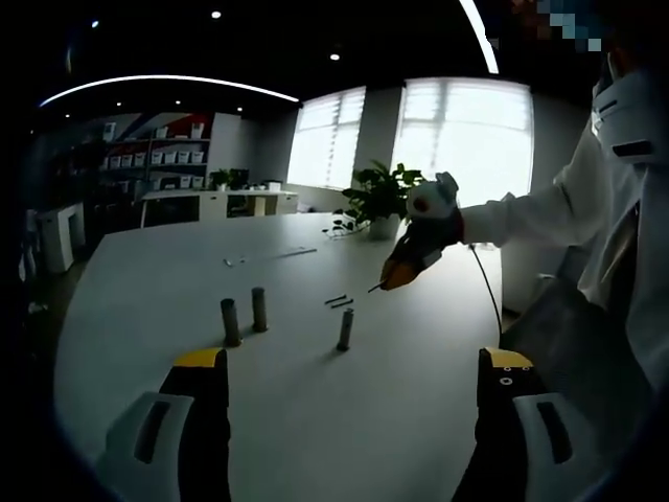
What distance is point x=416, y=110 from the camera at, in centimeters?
Maybe 234.3 cm.
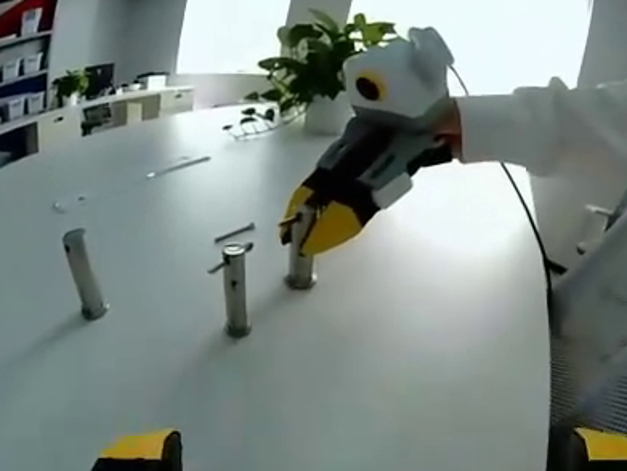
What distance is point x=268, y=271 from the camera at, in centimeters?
Maybe 29.6 cm.
